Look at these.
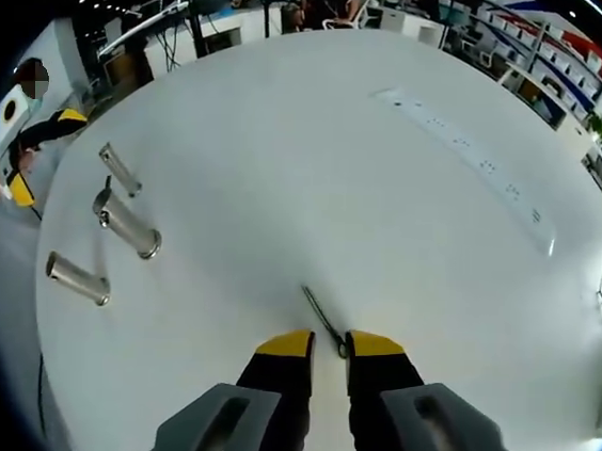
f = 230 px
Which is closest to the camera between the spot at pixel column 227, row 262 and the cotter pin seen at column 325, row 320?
cotter pin seen at column 325, row 320
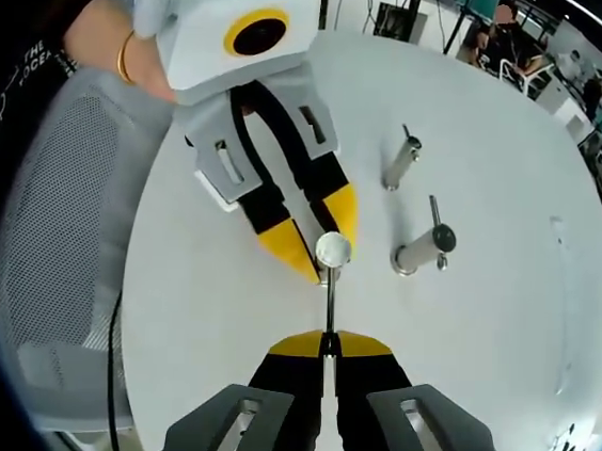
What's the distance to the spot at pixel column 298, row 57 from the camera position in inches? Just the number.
4
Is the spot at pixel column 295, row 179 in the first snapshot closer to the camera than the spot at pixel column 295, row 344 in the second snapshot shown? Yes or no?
No.
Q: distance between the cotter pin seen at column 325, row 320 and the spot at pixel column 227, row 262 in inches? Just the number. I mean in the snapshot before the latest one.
3
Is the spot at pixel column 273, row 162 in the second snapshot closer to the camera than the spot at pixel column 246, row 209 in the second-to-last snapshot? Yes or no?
No.
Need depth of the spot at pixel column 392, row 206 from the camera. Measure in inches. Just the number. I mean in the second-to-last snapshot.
7
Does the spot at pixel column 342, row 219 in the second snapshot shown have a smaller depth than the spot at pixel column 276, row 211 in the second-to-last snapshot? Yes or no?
Yes.
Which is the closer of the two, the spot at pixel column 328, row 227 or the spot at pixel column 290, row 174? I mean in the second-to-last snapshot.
spot at pixel column 328, row 227
